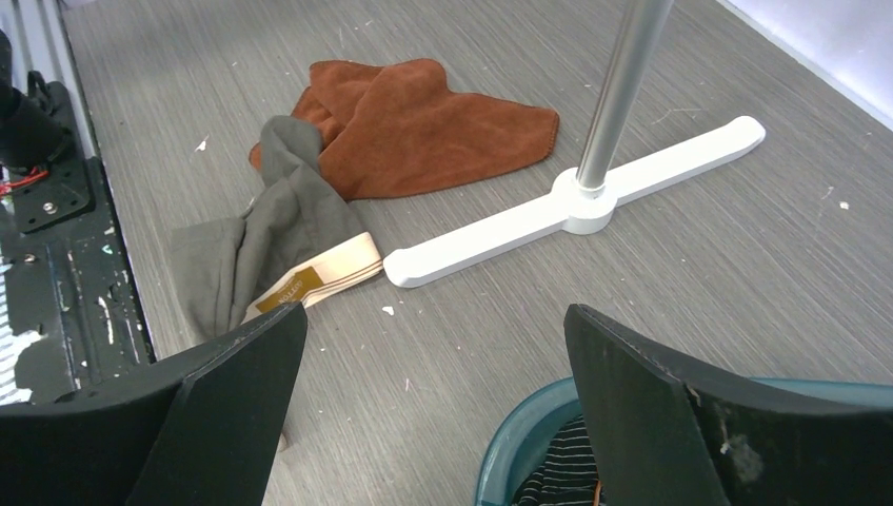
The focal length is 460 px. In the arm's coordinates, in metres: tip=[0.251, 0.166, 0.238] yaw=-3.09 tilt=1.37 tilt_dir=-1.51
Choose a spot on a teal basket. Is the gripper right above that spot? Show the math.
Teal basket: pixel (519, 445)
Where the gripper would land: (443, 422)
Error right in the picture ≈ 0.046 m
Error up in the picture ≈ -0.025 m
Picture right, in the arm's axes = (cos(yaw), sin(yaw)) = (cos(-3.09), sin(-3.09)) = (-0.999, -0.052)
Picture up, in the arm's axes = (-sin(yaw), cos(yaw)) = (0.052, -0.999)
Move = error right · picture right + error up · picture up = 0.046 · (-0.999, -0.052) + (-0.025) · (0.052, -0.999) = (-0.047, 0.023) m
Target = tip + move = (0.251, 0.166) + (-0.047, 0.023) = (0.204, 0.189) m
Distance to move = √((-0.047)² + 0.023²) = 0.052 m
Lined up (within 0.02 m)? 0.052 ≥ 0.02, so no
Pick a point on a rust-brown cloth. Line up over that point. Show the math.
Rust-brown cloth: pixel (417, 137)
Where the gripper would land: (443, 422)
Error right in the picture ≈ -0.022 m
Error up in the picture ≈ 0.247 m
Picture right, in the arm's axes = (cos(yaw), sin(yaw)) = (cos(-3.09), sin(-3.09)) = (-0.999, -0.052)
Picture up, in the arm's axes = (-sin(yaw), cos(yaw)) = (0.052, -0.999)
Move = error right · picture right + error up · picture up = -0.022 · (-0.999, -0.052) + 0.247 · (0.052, -0.999) = (0.035, -0.246) m
Target = tip + move = (0.251, 0.166) + (0.035, -0.246) = (0.286, -0.080) m
Distance to move = √(0.035² + (-0.246)²) = 0.248 m
Already lined up (within 0.02 m)? 0.248 ≥ 0.02, so no
